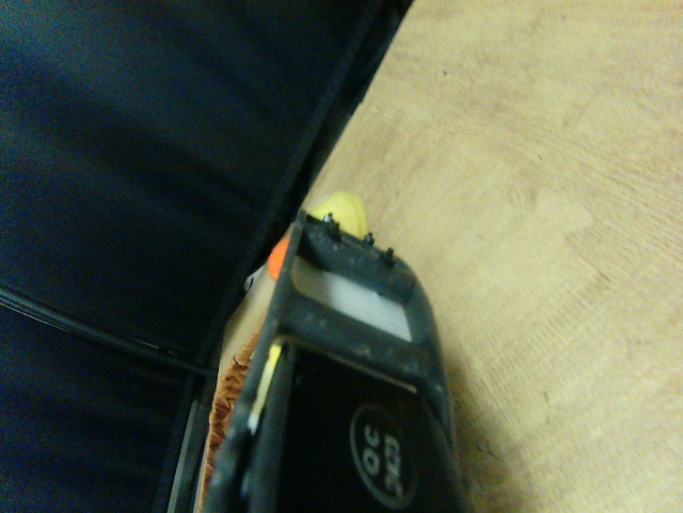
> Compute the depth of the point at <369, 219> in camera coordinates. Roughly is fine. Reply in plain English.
The camera is 0.31 meters from the point at <369, 219>.
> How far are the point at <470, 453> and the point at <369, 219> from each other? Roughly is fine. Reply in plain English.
They're about 0.19 meters apart.
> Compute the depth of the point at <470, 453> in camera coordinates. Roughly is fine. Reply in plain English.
0.17 meters, roughly.
